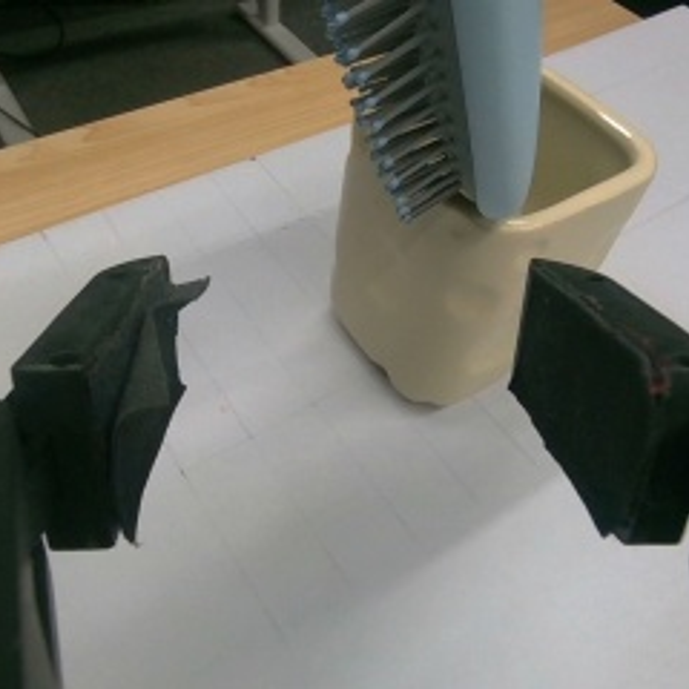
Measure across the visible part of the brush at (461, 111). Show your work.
Actual size ≈ 3.9 cm
Edges: (354, 111), (538, 111)
Apparent size = 538 − 354 = 184 px
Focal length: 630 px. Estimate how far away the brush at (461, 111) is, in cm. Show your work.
Depth = focal length × actual size / apparent size = 630 × 3.9 / 184 = 13.4 cm
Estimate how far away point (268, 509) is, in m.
0.23
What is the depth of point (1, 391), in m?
0.25
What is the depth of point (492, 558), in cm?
23.0
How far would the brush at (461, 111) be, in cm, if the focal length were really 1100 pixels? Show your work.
Depth = focal length × actual size / apparent size = 1100 × 3.9 / 184 = 23.3 cm
